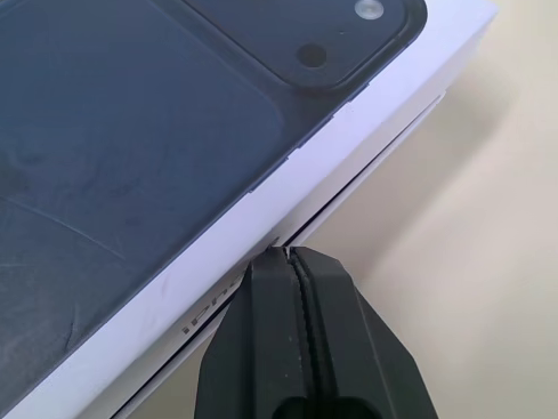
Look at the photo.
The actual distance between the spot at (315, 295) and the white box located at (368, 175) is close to 6.3 cm.
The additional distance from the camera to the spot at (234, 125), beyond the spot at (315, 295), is 2.4 cm.
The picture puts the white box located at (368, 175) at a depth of 12.8 cm.
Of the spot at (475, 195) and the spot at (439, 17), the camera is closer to the spot at (439, 17).
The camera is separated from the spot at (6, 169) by 9.0 cm.
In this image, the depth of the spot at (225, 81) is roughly 10.0 cm.
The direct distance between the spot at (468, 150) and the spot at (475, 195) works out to 1.4 cm.
